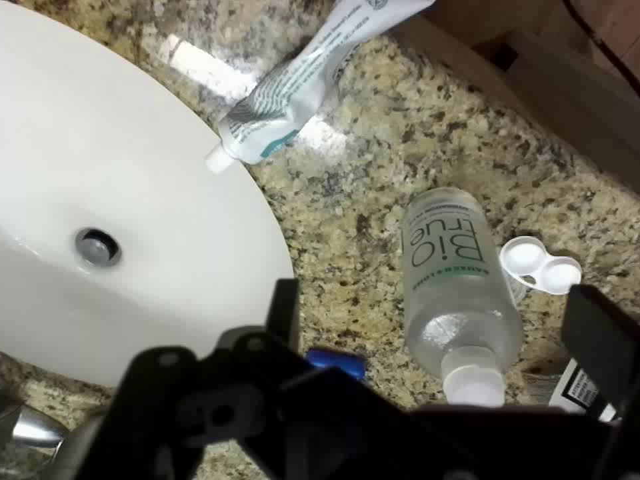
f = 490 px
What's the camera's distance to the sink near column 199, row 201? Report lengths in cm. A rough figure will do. roughly 38cm
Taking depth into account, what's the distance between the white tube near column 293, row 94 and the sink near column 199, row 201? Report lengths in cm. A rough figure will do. roughly 13cm
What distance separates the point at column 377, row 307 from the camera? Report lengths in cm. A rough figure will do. roughly 40cm
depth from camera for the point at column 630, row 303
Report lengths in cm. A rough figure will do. roughly 36cm
